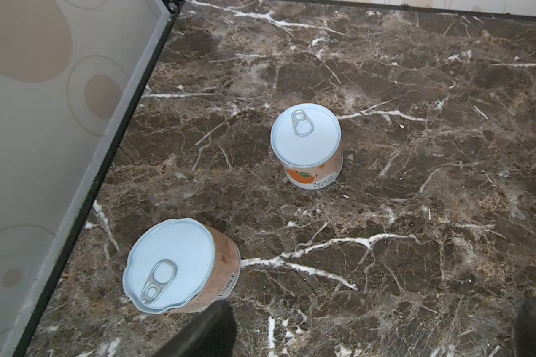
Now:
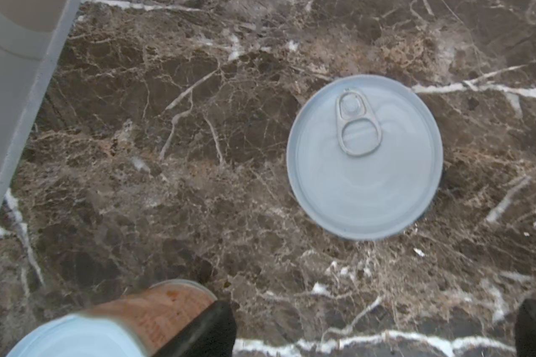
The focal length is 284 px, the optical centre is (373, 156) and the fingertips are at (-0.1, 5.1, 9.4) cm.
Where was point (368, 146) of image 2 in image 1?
[307, 130]
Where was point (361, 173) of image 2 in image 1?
[305, 143]
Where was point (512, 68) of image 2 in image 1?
[384, 102]
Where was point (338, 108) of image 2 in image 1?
[293, 118]
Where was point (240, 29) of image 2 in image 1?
[237, 100]
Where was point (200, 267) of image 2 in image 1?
[219, 224]
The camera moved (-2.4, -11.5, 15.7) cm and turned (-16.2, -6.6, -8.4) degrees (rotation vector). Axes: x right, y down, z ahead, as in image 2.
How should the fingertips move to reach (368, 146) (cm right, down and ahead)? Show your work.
Match in image 1: (307, 130)
Lens distortion: small
Corrected for the turn = (307, 130) rotated by (16.2, 6.6, 8.4) degrees = (348, 38)
Parallax in y = 38 - 146 = -108 px
Pixels from centre = 38 - 156 = -118 px
Depth = (focal length * move down - pixels from centre * move ahead) / parallax = (284 * (-11.5) - (-118) * 15.7) / (-108) = (-3266 - (-1852.6)) / (-108) = -1413.4 / (-108) = 13.1 cm
Right of the camera = (x - centre x) * depth / focal length = (368 - 373) * 13.1 / 284 = -0.2 cm
Down from the camera = (y - centre y) * depth / focal length = (146 - 156) * 13.1 / 284 = -0.5 cm
From the fingertips = (right, down, depth) - fingertips = (-0.2, -0.5, 13.1) - (-0.1, 5.1, 9.4) = (-0.1, -5.6, 3.7) cm
Is that point where the fingertips would close? no
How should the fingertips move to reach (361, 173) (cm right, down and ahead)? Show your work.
Match in image 1: (305, 143)
Lens distortion: small
Corrected for the turn = (305, 143) rotated by (16.2, 6.6, 8.4) degrees = (345, 53)
Parallax in y = 53 - 173 = -120 px
Pixels from centre = 53 - 156 = -103 px
Depth = (focal length * move down - pixels from centre * move ahead) / parallax = (284 * (-11.5) - (-103) * 15.7) / (-120) = (-3266 - (-1617.1)) / (-120) = -1648.9 / (-120) = 13.7 cm
Right of the camera = (x - centre x) * depth / focal length = (361 - 373) * 13.7 / 284 = -0.6 cm
Down from the camera = (y - centre y) * depth / focal length = (173 - 156) * 13.7 / 284 = 0.8 cm
From the fingertips = (right, down, depth) - fingertips = (-0.6, 0.8, 13.7) - (-0.1, 5.1, 9.4) = (-0.5, -4.3, 4.3) cm
Is that point where the fingertips would close? no
